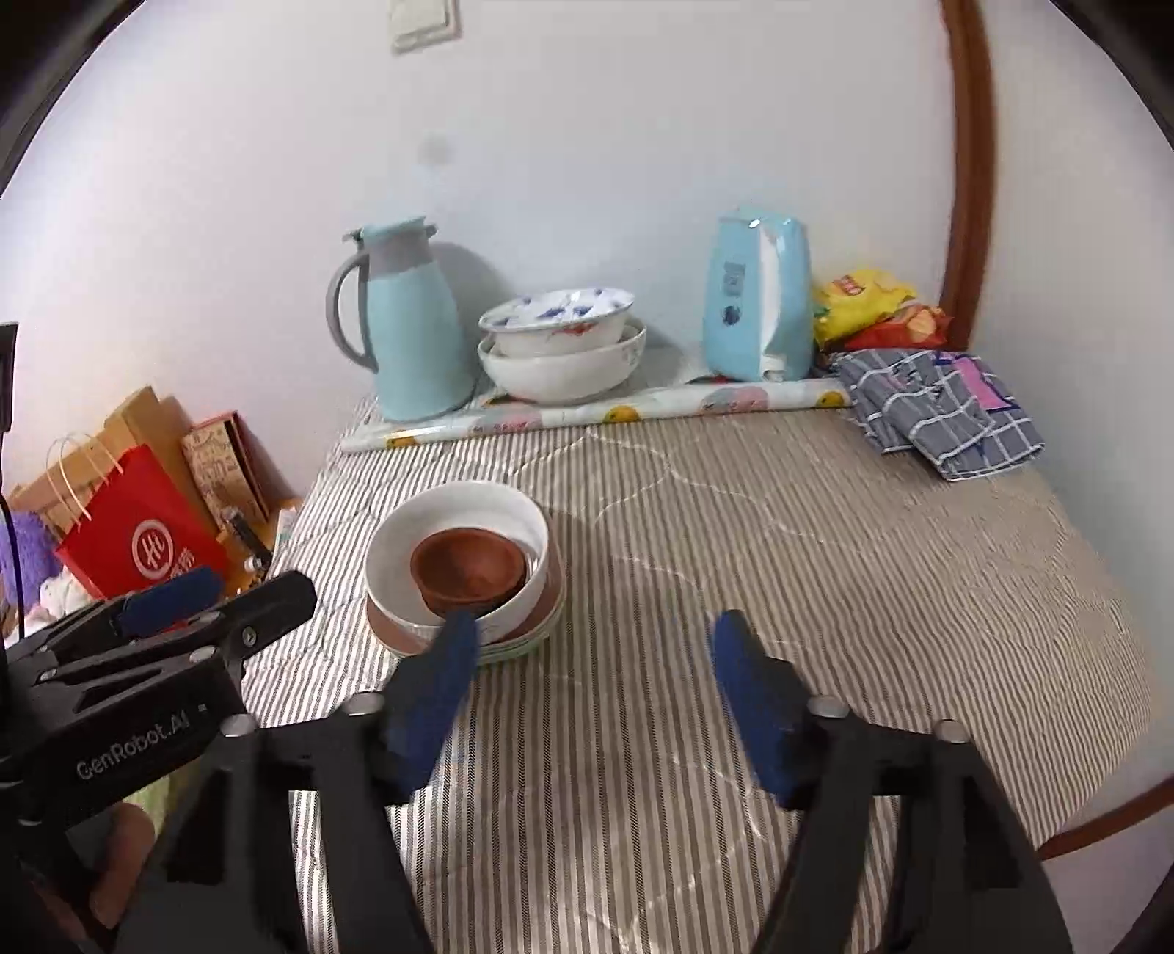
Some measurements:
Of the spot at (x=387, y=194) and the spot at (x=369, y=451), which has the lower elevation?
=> the spot at (x=369, y=451)
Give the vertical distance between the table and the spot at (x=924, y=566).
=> 0.0 cm
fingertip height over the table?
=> 15.6 cm
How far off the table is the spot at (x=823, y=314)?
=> 7.7 cm
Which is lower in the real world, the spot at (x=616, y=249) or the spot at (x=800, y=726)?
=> the spot at (x=616, y=249)
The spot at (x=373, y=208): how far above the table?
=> 26.1 cm
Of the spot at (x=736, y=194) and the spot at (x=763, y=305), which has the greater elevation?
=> the spot at (x=736, y=194)
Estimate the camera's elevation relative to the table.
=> 27.1 cm
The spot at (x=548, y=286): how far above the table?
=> 10.2 cm
